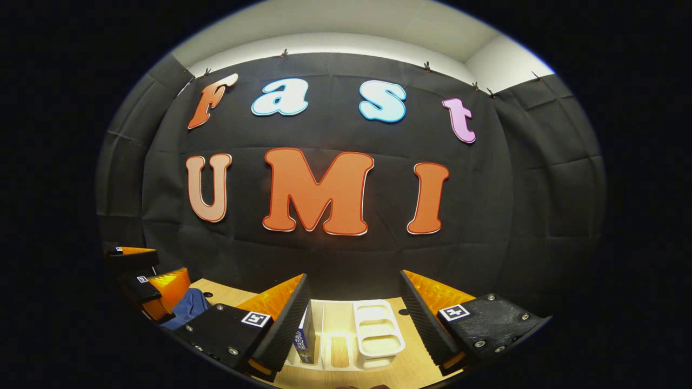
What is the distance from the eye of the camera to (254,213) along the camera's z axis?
0.57 meters

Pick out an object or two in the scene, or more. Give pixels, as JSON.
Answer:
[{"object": "booth wall", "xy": [513, 216]}, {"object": "bookshelf", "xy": [378, 332]}]

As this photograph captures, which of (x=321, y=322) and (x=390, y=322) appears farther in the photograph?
(x=321, y=322)

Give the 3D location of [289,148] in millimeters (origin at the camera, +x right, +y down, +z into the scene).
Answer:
(-199, -197, 554)

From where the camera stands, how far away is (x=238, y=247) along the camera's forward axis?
571mm

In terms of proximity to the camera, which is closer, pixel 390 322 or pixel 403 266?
pixel 390 322

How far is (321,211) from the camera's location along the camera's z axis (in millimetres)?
568

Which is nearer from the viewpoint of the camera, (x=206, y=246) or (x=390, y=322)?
(x=390, y=322)

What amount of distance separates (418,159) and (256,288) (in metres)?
0.90

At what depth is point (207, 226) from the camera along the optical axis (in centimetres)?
53.1

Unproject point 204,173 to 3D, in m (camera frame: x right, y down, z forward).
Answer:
(-0.578, -0.117, 0.517)

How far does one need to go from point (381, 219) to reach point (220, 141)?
0.71 meters

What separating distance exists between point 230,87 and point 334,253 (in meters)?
0.95

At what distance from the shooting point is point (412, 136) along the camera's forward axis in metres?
0.58

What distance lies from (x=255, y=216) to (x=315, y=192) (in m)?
0.25

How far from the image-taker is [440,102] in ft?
1.99

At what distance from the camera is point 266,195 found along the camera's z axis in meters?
0.56

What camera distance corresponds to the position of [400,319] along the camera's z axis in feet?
1.58
